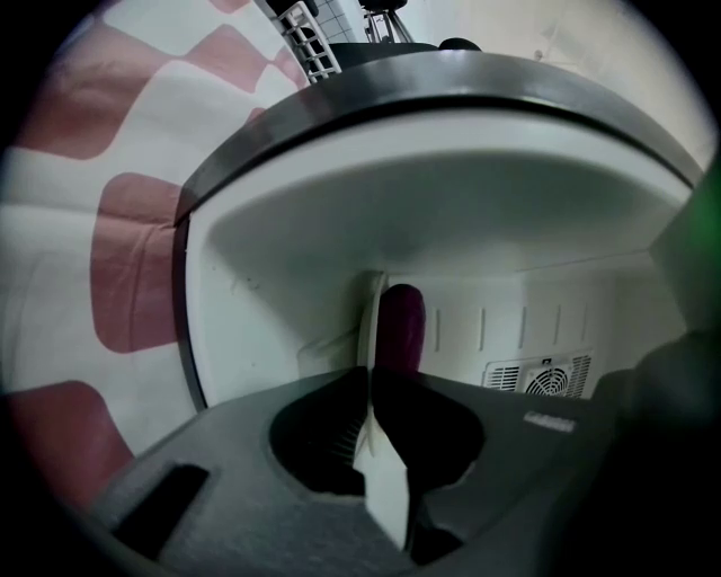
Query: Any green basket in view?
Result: No.
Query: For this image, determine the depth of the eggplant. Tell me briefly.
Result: That's 14.6 centimetres.
